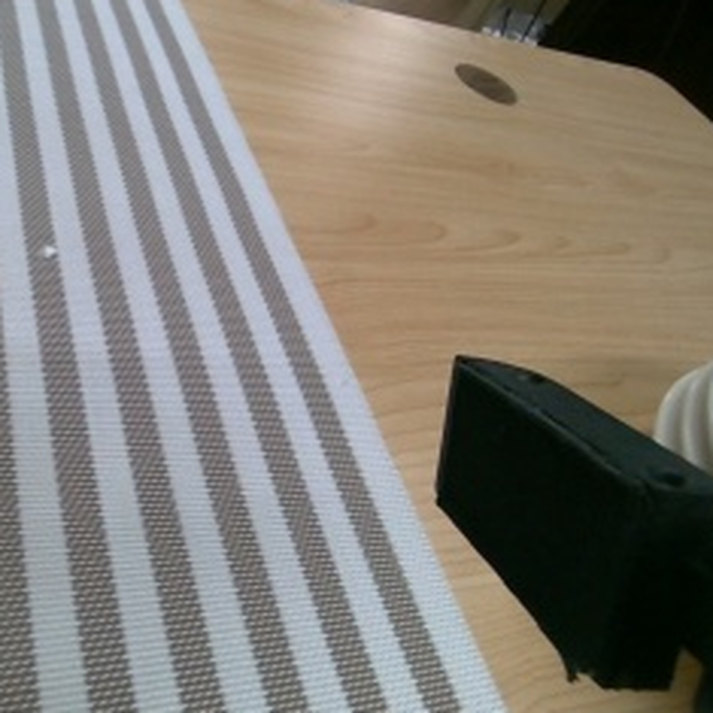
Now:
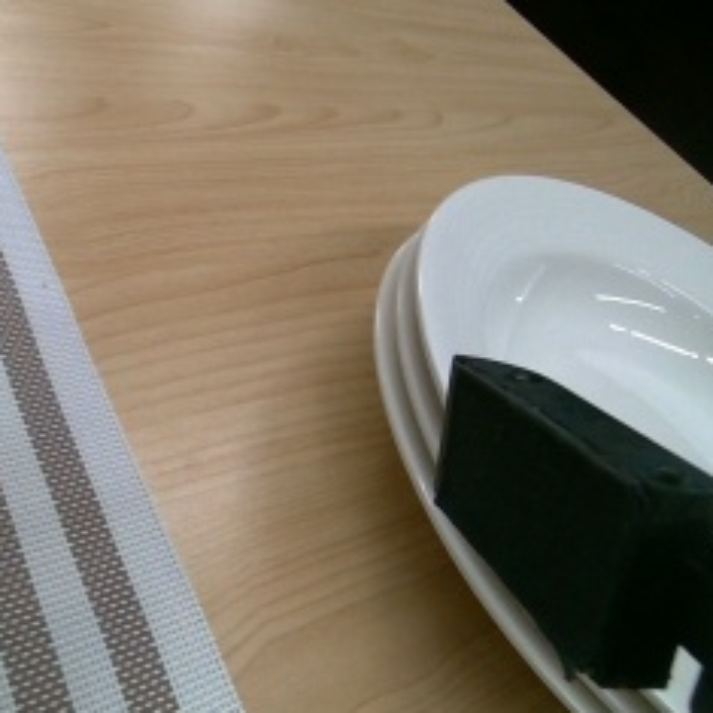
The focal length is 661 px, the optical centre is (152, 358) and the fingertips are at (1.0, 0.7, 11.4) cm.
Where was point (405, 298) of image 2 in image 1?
[692, 440]
